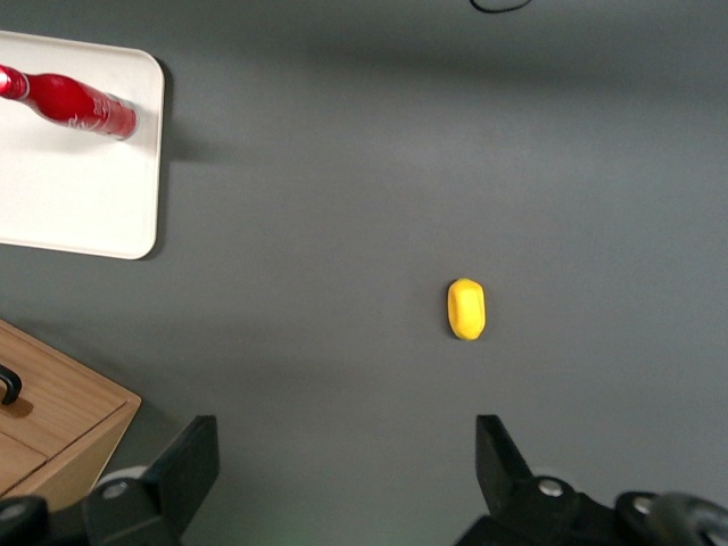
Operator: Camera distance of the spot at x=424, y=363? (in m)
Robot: 0.619m
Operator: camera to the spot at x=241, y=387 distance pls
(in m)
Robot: 0.623m
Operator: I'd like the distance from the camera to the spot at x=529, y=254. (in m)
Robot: 0.596m
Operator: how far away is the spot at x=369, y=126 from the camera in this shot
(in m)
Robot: 0.568m
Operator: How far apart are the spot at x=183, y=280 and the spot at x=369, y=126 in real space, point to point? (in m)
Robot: 0.324m
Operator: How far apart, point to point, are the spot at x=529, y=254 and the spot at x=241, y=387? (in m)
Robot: 0.443m
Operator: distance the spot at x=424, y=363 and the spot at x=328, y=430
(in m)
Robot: 0.172m
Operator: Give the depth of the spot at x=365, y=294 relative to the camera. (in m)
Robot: 0.603m
